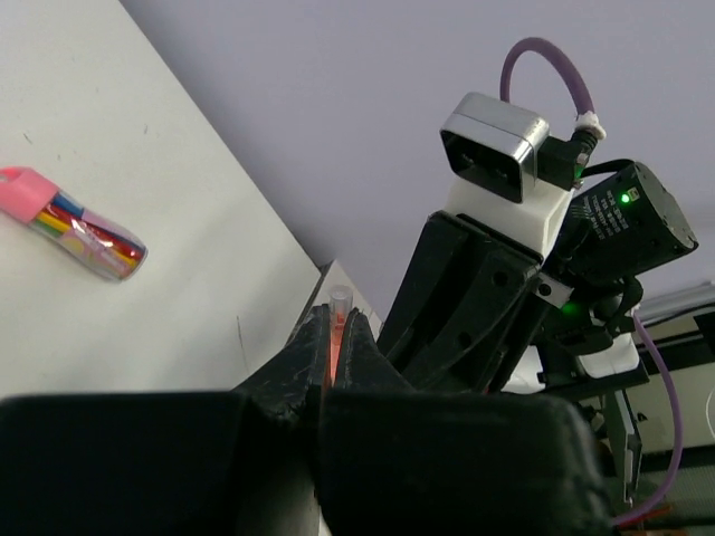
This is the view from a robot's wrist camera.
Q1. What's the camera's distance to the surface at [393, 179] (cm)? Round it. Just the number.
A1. 70

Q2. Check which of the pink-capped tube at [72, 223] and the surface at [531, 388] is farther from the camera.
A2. surface at [531, 388]

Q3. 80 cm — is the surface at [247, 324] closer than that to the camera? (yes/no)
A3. yes

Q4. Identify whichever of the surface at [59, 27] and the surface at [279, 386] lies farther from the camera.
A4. surface at [59, 27]

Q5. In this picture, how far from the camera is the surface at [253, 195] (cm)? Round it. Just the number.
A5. 69

